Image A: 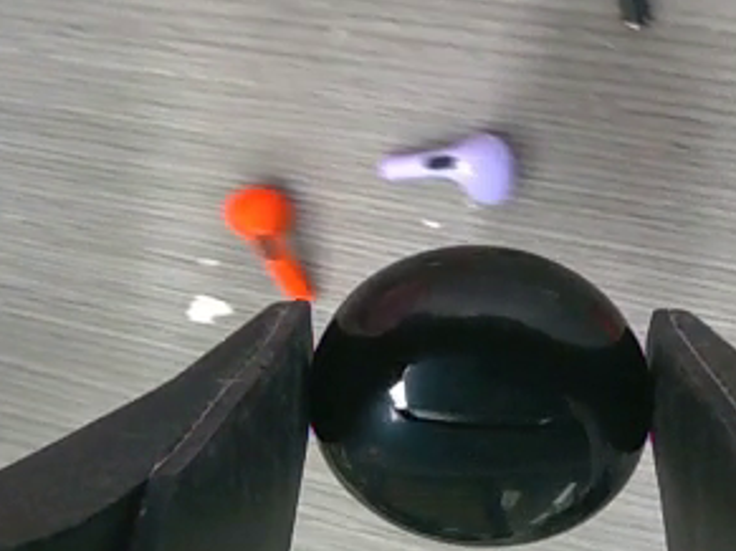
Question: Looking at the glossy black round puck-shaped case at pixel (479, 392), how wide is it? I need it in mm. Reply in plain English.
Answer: About 47 mm across.

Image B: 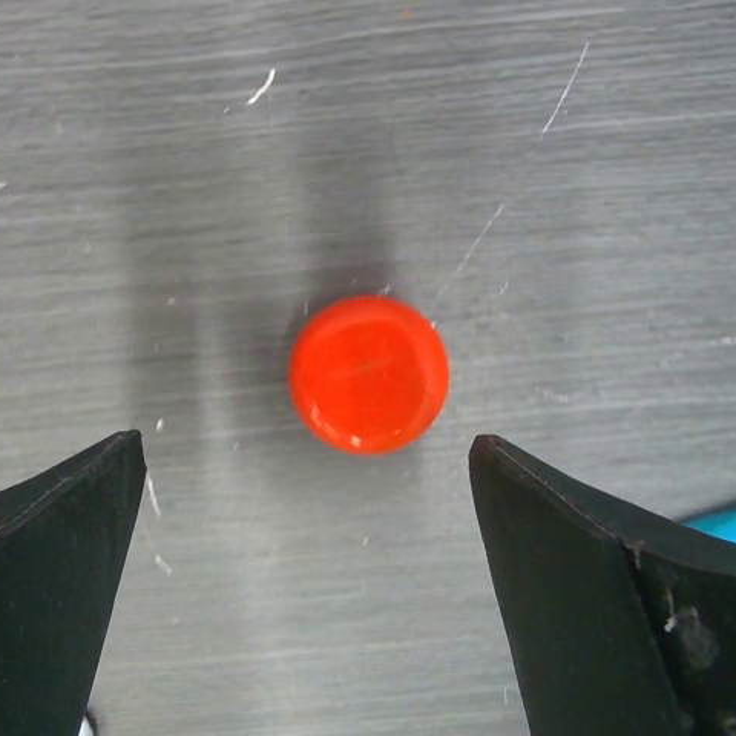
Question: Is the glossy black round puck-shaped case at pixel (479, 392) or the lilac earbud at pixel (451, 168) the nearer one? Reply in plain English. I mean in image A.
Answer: The glossy black round puck-shaped case is nearer.

